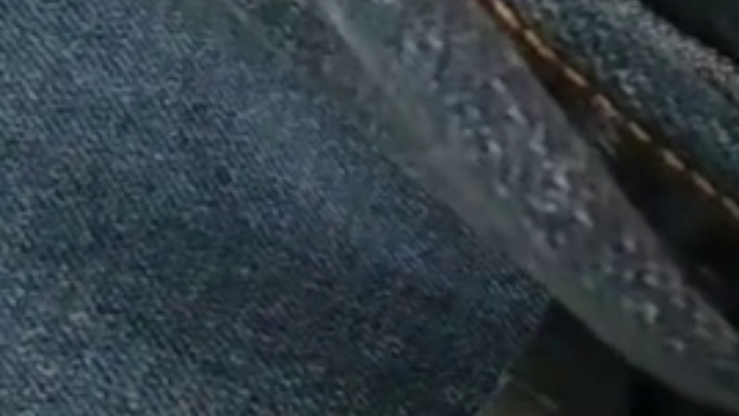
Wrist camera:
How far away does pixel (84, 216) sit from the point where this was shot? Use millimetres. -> 139
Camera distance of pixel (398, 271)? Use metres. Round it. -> 0.13
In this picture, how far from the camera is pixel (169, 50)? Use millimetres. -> 138
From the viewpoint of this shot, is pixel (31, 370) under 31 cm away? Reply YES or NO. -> YES
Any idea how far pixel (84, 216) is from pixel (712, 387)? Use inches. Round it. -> 4
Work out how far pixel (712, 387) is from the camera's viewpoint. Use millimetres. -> 70
